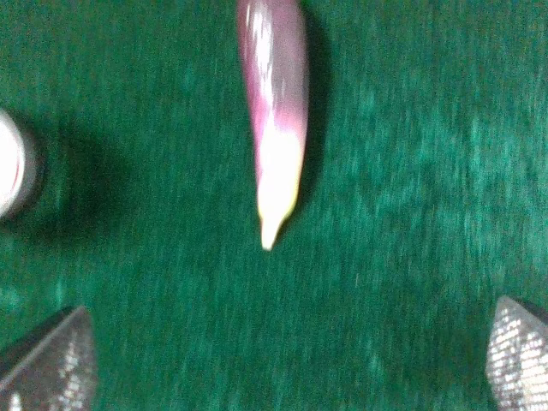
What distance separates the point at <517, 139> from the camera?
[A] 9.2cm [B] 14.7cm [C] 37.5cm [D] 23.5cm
[C] 37.5cm
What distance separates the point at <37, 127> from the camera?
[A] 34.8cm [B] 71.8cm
[A] 34.8cm
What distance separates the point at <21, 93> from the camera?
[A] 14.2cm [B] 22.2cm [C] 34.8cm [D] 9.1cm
[C] 34.8cm
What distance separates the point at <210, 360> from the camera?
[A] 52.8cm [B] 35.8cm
[B] 35.8cm
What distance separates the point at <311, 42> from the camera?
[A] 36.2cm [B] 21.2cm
[A] 36.2cm
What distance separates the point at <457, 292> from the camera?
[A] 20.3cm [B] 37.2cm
[B] 37.2cm
